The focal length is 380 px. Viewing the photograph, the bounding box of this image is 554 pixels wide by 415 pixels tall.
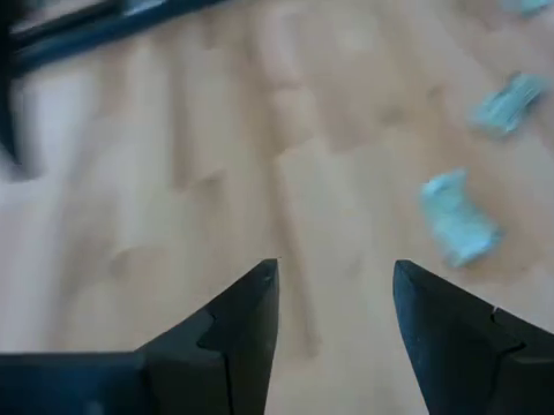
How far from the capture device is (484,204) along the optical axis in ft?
0.72

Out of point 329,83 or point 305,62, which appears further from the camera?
point 305,62

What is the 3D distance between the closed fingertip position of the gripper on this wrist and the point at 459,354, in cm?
4.5

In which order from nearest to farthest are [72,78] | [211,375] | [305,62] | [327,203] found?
1. [211,375]
2. [327,203]
3. [305,62]
4. [72,78]

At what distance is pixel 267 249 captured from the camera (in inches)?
9.77

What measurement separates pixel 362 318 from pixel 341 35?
0.888 feet

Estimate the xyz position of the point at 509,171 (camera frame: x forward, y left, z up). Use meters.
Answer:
(0.227, -0.148, 0.023)

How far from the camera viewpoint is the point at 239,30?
1.331 ft

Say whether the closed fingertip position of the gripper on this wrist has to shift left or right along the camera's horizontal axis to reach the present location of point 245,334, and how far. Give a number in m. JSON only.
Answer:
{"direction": "left", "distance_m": 0.024}

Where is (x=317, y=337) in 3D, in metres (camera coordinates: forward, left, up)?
(0.207, -0.023, -0.073)

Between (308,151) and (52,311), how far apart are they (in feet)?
0.71

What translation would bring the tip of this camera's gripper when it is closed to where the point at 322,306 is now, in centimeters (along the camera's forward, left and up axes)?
(10.7, -0.9, -3.7)

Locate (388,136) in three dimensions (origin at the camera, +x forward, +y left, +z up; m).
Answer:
(0.270, -0.082, 0.052)

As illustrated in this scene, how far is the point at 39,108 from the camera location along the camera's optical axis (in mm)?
428

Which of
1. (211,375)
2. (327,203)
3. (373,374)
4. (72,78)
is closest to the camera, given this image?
(211,375)

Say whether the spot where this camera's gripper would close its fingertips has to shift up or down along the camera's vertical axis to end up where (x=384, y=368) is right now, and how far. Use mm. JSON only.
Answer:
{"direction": "down", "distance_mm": 63}

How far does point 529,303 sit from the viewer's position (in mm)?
183

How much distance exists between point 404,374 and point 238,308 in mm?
145

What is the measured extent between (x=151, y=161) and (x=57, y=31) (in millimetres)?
288

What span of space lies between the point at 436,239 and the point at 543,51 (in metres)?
0.19

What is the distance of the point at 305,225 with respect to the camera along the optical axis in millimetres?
250

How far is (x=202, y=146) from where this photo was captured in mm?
321

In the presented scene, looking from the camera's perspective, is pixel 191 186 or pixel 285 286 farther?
pixel 191 186

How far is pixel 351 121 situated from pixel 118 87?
0.26 metres

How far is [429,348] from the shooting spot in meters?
0.08

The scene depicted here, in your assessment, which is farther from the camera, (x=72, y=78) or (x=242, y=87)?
(x=72, y=78)

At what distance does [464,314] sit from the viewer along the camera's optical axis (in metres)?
0.07
